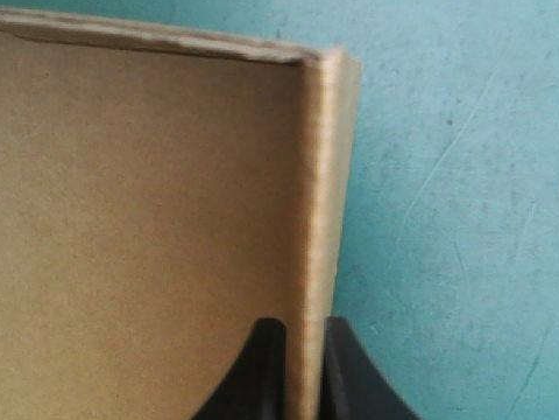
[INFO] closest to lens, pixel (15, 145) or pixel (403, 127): pixel (15, 145)
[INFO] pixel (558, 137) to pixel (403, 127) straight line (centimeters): 6.1
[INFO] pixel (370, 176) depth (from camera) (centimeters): 23.7
